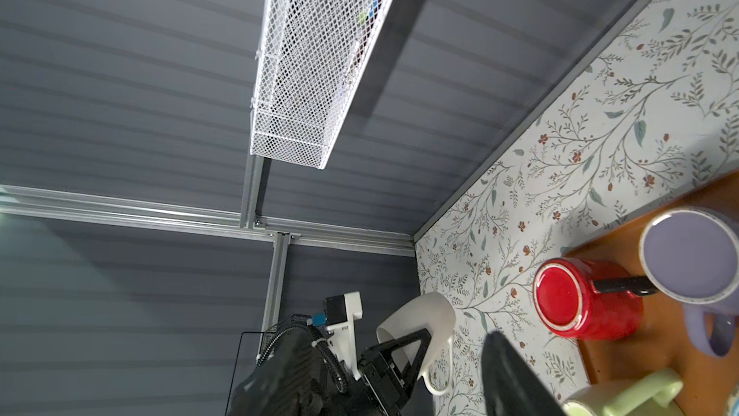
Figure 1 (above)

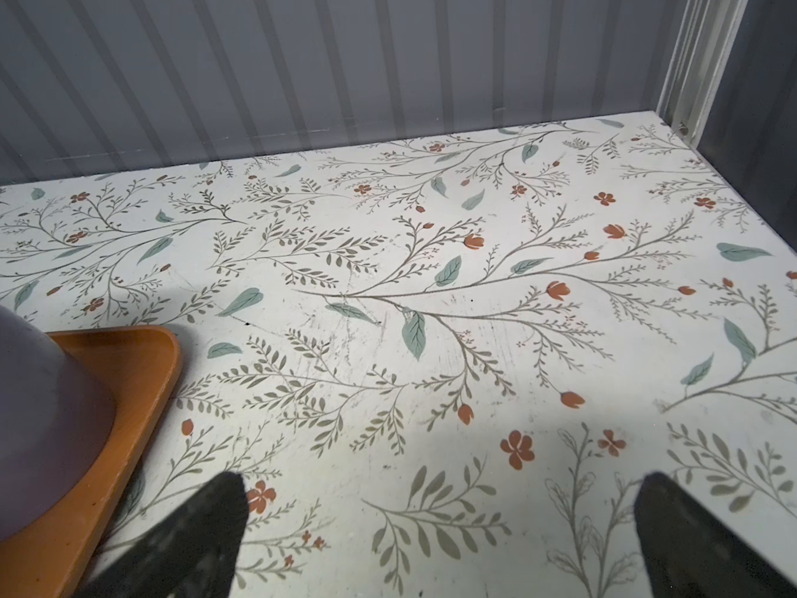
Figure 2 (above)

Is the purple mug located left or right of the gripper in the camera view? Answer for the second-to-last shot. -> right
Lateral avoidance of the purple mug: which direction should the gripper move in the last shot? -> right
